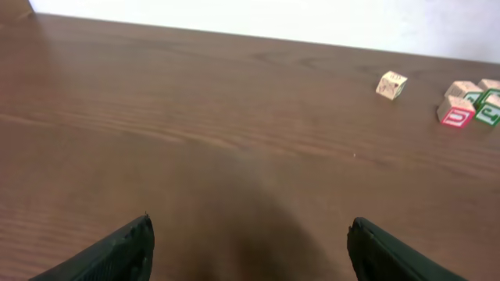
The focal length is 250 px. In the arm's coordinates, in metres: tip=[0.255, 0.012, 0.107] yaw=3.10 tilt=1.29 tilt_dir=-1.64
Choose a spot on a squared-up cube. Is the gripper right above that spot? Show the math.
Squared-up cube: pixel (393, 81)
Going straight down, the gripper lands: below the picture
Gap right in the picture ≈ 0.222 m
Gap up in the picture ≈ 0.294 m
Picture right, in the arm's axes = (cos(yaw), sin(yaw)) = (cos(3.10), sin(3.10)) = (-0.999, 0.042)
Picture up, in the arm's axes = (-sin(yaw), cos(yaw)) = (-0.042, -0.999)
Move = gap right * picture right + gap up * picture up = 0.222 * (-0.999, 0.042) + 0.294 * (-0.042, -0.999) = (-0.234, -0.284) m
Target = tip + move = (0.255, 0.012) + (-0.234, -0.284) = (0.021, -0.272) m
Length of the move = sqrt((-0.234)^2 + (-0.284)^2) = 0.368 m
Lined up (within 0.02 m)? 0.368 >= 0.02, so no
